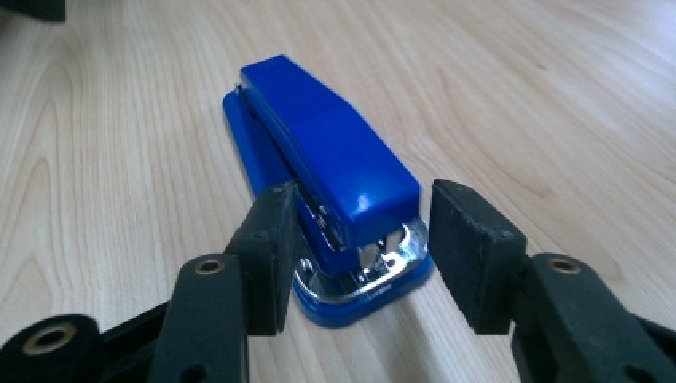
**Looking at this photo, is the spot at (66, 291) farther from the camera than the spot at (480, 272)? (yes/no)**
Yes.

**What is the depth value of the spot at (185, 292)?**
6.0 centimeters.

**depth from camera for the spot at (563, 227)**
14.7 centimeters.

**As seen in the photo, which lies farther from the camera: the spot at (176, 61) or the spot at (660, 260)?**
The spot at (176, 61).

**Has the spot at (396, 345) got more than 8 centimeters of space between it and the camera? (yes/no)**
Yes.

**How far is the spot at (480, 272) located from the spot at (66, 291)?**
15.7 centimeters.

